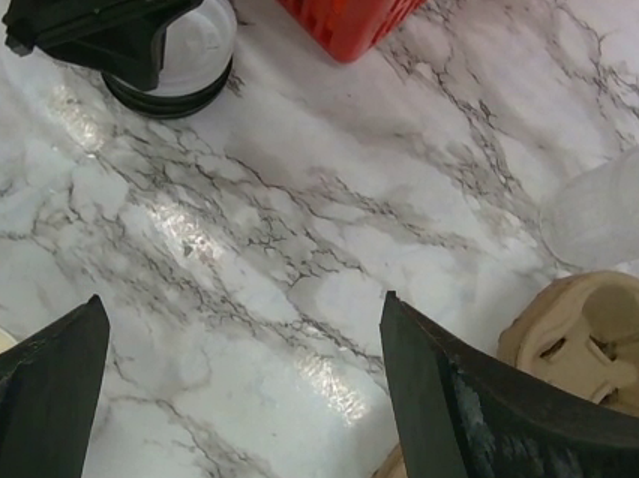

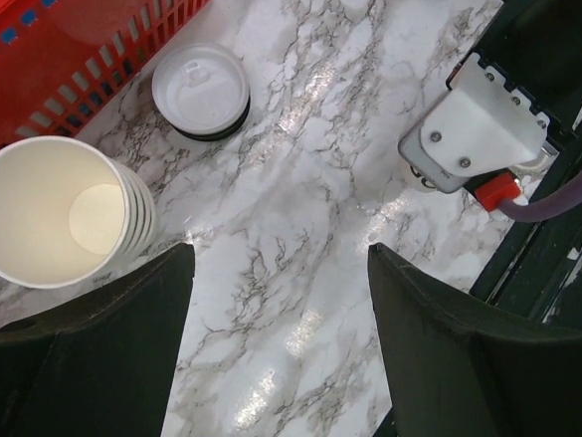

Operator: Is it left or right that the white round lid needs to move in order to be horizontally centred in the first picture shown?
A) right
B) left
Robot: A
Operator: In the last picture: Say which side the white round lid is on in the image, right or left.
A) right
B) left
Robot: B
